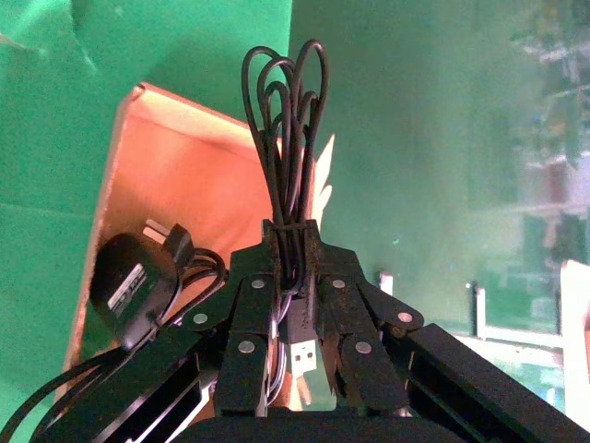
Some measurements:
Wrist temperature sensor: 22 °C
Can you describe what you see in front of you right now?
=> My black gripper is closed on a looped dark cable, above an open cardboard box with a rounded black device and more cable in it. Around the box is a green surface, with a shiny, reflective greenish area to the right.
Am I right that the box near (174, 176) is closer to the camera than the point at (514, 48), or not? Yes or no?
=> yes
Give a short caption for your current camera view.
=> Gripper holding a looped cable over a box
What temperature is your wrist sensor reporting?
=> My wrist sensor reads 22 °C.
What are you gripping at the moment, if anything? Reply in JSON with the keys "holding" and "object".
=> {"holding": true, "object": "bundled black cable"}
